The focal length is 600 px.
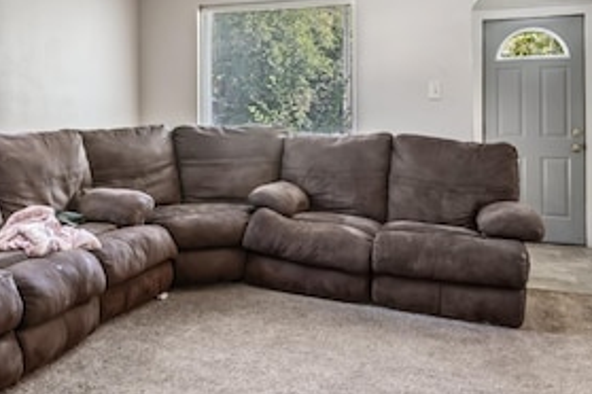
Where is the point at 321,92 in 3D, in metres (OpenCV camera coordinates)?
(0.19, -0.85, 4.77)

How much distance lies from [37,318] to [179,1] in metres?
3.26

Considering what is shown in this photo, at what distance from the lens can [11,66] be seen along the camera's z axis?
3604 mm

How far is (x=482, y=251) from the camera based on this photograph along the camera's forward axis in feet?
11.1

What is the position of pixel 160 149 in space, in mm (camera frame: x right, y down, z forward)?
(-1018, -363, 4357)

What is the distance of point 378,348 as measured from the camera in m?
3.02

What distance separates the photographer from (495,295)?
3.38 m

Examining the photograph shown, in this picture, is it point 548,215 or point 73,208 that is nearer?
point 73,208

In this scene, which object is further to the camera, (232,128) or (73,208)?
(232,128)

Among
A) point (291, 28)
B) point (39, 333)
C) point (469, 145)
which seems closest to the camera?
point (39, 333)

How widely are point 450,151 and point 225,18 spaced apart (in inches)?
85.7

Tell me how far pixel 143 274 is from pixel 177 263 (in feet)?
1.26

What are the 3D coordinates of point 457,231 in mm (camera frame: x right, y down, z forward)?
(909, 179, 3645)

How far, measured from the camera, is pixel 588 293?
413cm

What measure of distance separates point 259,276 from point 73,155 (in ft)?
4.70

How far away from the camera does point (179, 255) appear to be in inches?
149

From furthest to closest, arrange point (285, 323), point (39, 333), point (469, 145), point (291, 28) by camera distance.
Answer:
point (291, 28)
point (469, 145)
point (285, 323)
point (39, 333)

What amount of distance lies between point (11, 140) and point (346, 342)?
217 centimetres

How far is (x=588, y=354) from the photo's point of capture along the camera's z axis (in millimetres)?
3073

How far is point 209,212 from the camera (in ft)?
13.0

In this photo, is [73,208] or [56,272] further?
[73,208]

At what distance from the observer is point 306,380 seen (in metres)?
2.63

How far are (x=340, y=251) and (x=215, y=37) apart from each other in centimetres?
235
